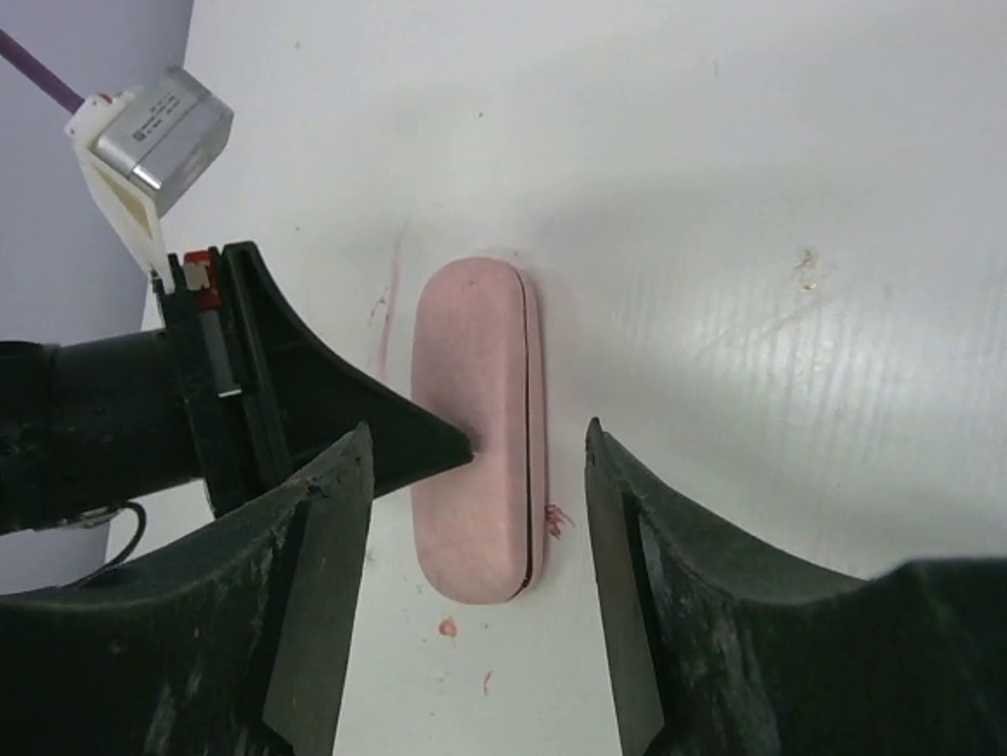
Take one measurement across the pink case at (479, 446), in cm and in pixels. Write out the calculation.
Physical span: about 15.6 cm
Endpoints: (479, 259), (479, 602)
Apparent span = 602 - 259 = 343 px
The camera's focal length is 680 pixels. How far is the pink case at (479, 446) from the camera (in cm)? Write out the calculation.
Distance from the camera = focal length * physical span / apparent span = 680 * 15.6 / 343 = 30.9 cm
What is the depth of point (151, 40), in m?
0.690
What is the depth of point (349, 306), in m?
0.435
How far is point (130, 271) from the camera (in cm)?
70.7
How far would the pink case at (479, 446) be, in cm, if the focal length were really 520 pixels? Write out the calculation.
Distance from the camera = focal length * physical span / apparent span = 520 * 15.6 / 343 = 23.7 cm
